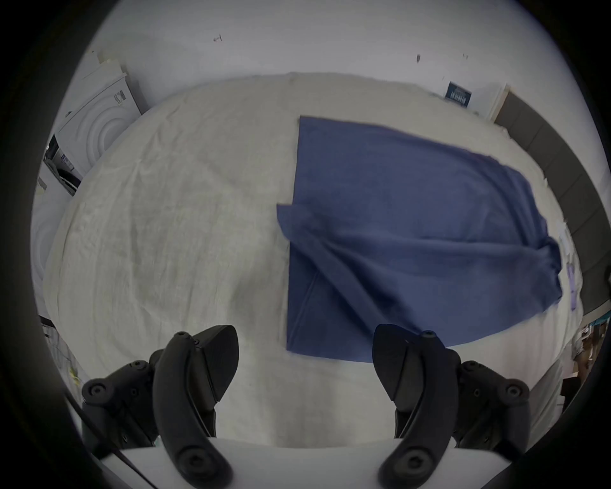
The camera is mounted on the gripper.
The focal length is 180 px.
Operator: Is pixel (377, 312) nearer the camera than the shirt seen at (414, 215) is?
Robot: yes
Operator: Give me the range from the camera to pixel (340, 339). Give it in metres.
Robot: Around 0.136 m.
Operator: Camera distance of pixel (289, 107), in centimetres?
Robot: Pixel (289, 107) sits about 30.9 cm away.
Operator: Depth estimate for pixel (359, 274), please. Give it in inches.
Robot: It's roughly 6.3 in from the lens.
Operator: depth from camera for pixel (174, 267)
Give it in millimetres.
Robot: About 165 mm from the camera.
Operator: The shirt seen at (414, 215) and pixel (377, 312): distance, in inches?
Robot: I get 4.9 in.
